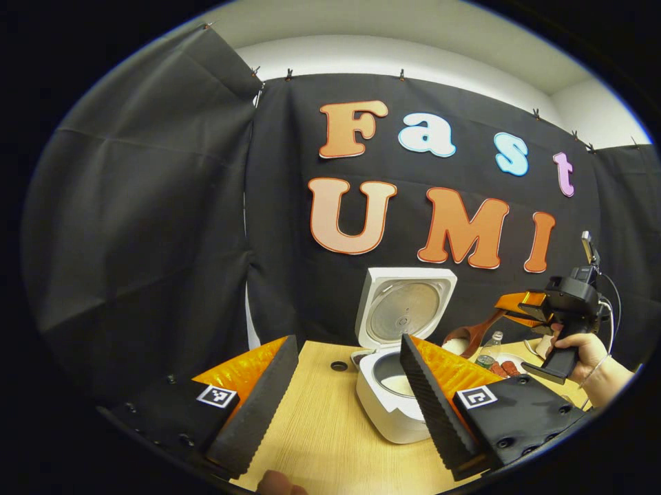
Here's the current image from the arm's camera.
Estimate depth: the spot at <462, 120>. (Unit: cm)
66.4
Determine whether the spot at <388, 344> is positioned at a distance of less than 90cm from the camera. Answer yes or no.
Yes.
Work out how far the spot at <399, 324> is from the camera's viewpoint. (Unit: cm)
48.8
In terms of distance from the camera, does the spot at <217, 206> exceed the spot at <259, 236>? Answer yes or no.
No.
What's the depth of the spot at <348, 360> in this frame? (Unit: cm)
65.5
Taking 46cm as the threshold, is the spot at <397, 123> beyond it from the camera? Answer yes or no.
Yes.
